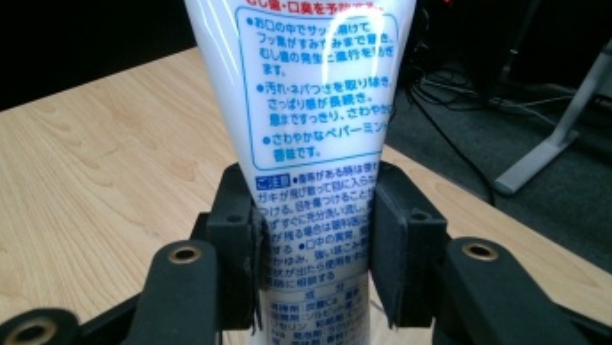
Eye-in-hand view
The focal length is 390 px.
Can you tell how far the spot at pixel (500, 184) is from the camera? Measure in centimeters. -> It's roughly 136.5 centimeters from the lens.
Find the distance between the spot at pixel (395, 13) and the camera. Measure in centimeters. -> The camera is 7.8 centimeters from the spot at pixel (395, 13).
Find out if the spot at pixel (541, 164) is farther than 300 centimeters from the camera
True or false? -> False
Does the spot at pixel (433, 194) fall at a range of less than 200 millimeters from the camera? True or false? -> False
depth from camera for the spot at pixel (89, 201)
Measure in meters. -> 0.337 meters or so.
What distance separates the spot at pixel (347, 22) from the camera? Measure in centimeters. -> Maybe 7.5 centimeters.
